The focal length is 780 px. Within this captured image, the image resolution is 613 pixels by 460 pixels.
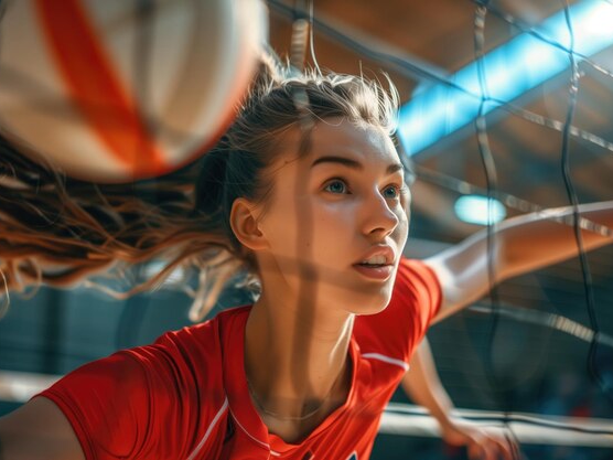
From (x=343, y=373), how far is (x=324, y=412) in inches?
2.2

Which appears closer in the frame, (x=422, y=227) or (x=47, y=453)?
(x=47, y=453)

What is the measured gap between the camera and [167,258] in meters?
1.08

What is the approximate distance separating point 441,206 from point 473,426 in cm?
287

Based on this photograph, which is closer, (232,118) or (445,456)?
(232,118)

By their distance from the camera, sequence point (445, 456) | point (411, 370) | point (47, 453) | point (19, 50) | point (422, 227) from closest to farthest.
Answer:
1. point (47, 453)
2. point (19, 50)
3. point (411, 370)
4. point (445, 456)
5. point (422, 227)

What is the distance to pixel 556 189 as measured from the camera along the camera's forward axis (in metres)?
4.67

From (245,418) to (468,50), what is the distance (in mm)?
3589

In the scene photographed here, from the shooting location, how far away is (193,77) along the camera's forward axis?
3.08 feet

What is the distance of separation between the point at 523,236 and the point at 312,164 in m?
0.47

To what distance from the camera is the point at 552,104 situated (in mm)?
4309

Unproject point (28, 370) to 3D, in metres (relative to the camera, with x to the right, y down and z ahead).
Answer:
(-0.94, 0.47, 2.65)

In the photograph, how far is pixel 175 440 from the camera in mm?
772

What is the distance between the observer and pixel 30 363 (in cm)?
271

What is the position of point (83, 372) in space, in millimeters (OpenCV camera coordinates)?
(-202, 129, 708)

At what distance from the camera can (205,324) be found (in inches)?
35.1

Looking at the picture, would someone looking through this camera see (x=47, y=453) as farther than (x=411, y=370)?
No

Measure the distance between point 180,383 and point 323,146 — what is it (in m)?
0.28

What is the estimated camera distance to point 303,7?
2838 mm

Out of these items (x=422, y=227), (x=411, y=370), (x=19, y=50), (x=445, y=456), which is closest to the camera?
(x=19, y=50)

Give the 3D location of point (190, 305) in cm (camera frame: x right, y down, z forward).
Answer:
(-41, 26, 273)

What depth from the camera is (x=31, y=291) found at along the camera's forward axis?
4.75 feet

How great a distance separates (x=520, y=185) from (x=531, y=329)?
33.9 inches
